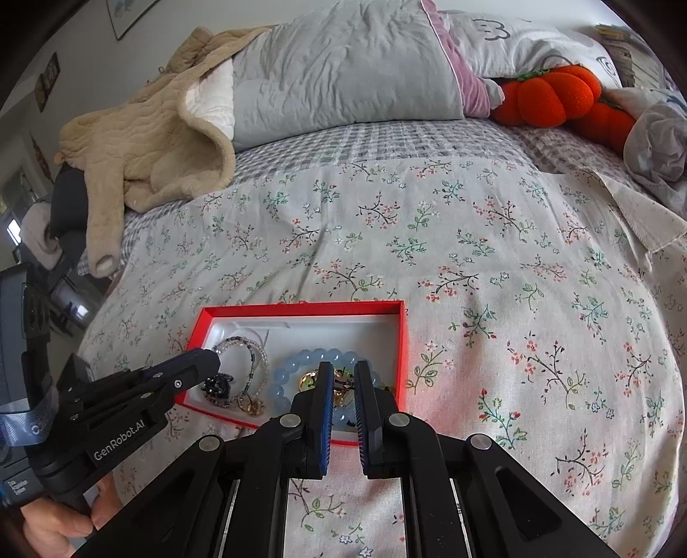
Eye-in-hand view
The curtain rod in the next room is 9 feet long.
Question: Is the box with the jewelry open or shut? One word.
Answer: Open

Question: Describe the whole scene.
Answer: A black gripper reaches over a bed covered with a floral sheet, where a red-edged box holds bracelets and other jewelry. Behind it are a beige fuzzy garment or blanket, grey and white bedding, and orange plush objects. Part of a person's hand shows at the lower left.

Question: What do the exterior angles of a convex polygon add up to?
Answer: Taking one at each vertex, they add up to 360 degrees.

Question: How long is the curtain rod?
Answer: 9 feet

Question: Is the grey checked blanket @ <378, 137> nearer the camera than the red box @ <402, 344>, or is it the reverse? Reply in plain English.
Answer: For the grey checked blanket @ <378, 137> versus the red box @ <402, 344>, closer to the camera is the red box.

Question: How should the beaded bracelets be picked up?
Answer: Gently, without pulling the string

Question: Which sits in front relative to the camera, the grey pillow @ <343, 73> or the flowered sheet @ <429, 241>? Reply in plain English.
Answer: In the comparison between the grey pillow @ <343, 73> and the flowered sheet @ <429, 241>, the closer to the camera is the flowered sheet.

